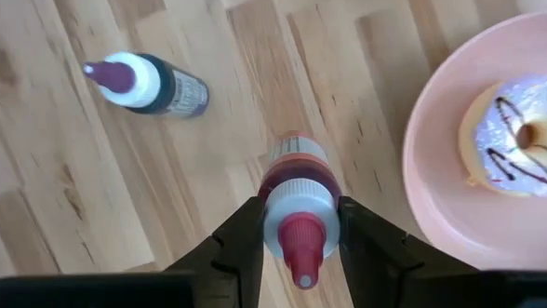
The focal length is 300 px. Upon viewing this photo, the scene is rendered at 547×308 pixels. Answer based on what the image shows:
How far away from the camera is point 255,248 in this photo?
0.077 m

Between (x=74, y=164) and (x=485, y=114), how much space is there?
32.1 cm

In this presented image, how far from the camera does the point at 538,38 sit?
202 millimetres

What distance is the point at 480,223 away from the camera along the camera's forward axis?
22.4 cm

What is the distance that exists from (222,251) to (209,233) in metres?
0.199

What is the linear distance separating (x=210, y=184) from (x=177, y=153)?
0.038m

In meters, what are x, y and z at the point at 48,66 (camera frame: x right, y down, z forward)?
(-0.191, -0.074, 0.254)

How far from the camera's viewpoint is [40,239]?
0.879 ft

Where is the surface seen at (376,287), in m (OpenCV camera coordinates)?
(0.024, 0.031, 0.070)

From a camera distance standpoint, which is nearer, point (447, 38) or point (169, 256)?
point (447, 38)

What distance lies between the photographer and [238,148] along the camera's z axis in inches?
9.71

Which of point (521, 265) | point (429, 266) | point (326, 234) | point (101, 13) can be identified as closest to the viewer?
point (429, 266)

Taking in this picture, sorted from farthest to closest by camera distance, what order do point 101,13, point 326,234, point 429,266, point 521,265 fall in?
point 101,13 → point 521,265 → point 326,234 → point 429,266

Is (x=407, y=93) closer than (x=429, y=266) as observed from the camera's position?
No

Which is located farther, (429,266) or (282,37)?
(282,37)

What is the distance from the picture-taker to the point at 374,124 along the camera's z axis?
23.6cm

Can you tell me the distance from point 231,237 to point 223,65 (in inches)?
7.65

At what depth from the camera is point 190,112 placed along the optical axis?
216 millimetres

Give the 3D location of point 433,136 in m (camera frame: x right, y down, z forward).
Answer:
(0.117, -0.013, 0.219)

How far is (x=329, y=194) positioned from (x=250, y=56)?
16.9cm

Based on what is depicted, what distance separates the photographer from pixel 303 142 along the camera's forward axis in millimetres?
145

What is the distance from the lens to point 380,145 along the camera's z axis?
237 mm

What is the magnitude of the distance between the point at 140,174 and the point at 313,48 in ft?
0.579
